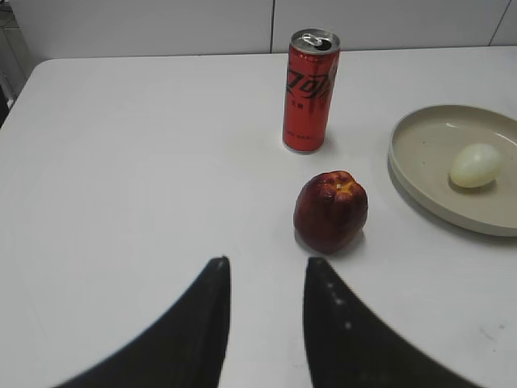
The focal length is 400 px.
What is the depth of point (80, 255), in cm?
38.3
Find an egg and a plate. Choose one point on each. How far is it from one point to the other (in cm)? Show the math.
Egg: at (474, 165), depth ≈ 41.2 cm
Plate: at (413, 174), depth ≈ 44.6 cm
Difference in the image plane ≈ 5.0 cm
Depth difference = 44.6 − 41.2 = 3.4 cm
Total distance = √(difference in the image plane² + depth difference²) = √(5.0² + 3.4²) = 6.0 cm
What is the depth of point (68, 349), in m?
0.325
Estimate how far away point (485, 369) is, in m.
0.303
